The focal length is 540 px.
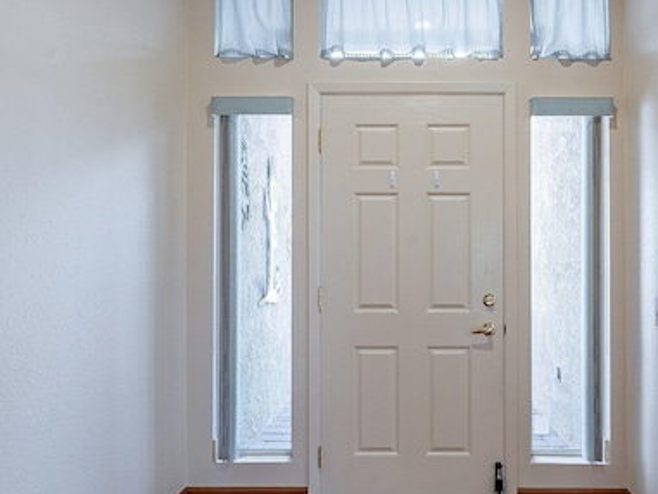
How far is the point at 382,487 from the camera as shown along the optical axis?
2.75m

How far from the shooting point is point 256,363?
9.70 ft

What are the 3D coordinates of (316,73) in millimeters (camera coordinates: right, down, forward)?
(-48, -915, 2887)

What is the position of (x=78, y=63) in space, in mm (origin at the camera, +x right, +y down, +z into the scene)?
(-863, -648, 2071)

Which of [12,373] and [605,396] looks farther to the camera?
[605,396]

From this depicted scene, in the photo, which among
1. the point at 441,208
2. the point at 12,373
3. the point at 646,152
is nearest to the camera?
the point at 12,373

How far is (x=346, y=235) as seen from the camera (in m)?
2.84

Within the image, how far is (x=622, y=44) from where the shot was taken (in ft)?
8.68

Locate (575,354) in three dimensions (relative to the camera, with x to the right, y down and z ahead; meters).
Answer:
(1.33, 0.58, 2.70)

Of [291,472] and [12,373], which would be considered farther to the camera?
[291,472]

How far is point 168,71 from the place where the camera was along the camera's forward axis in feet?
9.18

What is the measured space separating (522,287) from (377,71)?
4.50 ft

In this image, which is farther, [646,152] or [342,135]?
[342,135]

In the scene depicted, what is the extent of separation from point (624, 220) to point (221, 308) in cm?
218

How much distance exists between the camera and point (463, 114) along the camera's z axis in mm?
2744

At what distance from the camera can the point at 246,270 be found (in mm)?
2972

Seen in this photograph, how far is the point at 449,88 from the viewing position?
275cm

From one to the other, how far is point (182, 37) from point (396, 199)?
1.39 m

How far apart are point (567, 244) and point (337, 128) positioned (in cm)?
137

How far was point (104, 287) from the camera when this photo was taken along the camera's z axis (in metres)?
2.23

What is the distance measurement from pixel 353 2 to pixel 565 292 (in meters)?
1.92

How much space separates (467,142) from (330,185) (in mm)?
752

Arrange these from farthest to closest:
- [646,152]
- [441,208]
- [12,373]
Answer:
1. [441,208]
2. [646,152]
3. [12,373]
